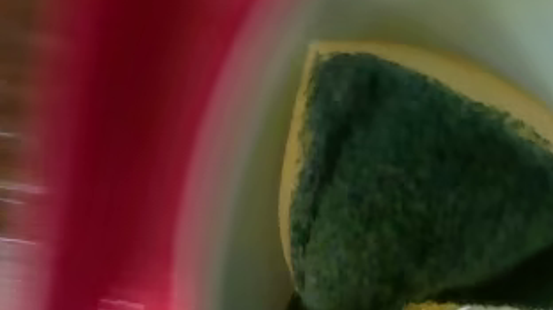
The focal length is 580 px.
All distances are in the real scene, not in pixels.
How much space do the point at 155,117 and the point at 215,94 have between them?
12 millimetres

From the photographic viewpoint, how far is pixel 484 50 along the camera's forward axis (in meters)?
0.10

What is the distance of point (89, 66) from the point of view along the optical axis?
105 mm

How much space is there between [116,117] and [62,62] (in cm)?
1.3

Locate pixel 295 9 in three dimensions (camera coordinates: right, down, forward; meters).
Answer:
(0.003, -0.025, 0.097)

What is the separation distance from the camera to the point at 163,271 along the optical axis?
111mm

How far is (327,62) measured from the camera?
0.309ft

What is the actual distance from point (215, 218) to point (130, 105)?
0.03m

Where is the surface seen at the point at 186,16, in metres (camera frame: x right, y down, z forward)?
(-0.015, -0.024, 0.101)

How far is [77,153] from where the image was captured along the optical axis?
109 mm

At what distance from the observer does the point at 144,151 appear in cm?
10.7

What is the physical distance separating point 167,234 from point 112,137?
20 millimetres

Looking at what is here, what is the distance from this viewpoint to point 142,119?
4.17 inches

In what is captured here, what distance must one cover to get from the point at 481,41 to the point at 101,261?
80mm

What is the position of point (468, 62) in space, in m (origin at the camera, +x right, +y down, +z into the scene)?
(0.033, -0.016, 0.095)

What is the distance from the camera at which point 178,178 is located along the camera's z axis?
0.11m

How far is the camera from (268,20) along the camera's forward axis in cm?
9.8

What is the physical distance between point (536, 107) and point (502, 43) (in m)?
0.01
